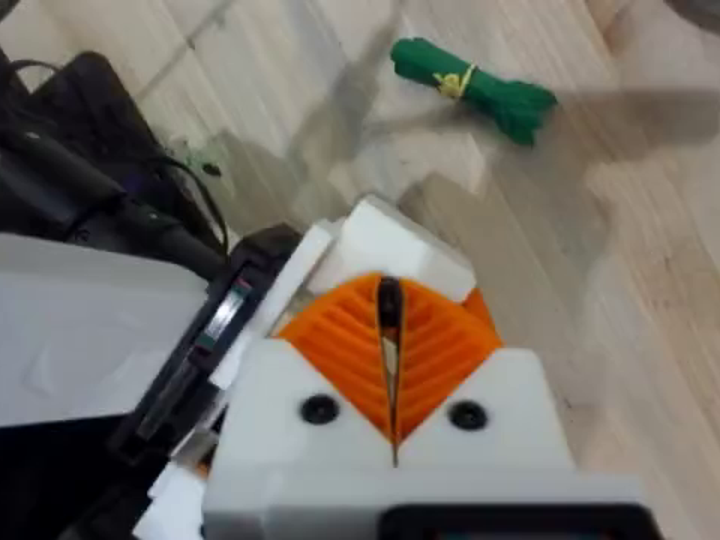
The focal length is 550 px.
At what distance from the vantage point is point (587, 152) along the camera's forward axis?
332 mm

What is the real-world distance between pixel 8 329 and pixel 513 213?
0.283 metres

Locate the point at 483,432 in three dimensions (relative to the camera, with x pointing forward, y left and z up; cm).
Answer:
(11.8, -2.7, -3.5)

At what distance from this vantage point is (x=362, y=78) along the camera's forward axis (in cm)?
35.5

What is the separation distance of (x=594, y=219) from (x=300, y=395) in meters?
0.273

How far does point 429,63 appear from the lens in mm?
320

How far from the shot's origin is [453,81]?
319mm

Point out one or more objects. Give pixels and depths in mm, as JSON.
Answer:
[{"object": "white holder block", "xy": [398, 239], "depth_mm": 194}]

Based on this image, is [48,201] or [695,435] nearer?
[48,201]

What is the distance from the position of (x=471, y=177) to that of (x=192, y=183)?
0.200 m

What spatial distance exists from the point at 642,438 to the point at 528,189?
0.623ft

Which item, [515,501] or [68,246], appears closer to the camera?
[515,501]

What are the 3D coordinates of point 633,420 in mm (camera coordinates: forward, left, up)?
(369, -187, -103)

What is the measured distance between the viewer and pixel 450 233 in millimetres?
367

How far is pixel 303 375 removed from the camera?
137 millimetres

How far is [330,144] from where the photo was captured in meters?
0.371

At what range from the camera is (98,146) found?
1.309 ft

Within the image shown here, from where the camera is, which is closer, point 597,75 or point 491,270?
point 597,75
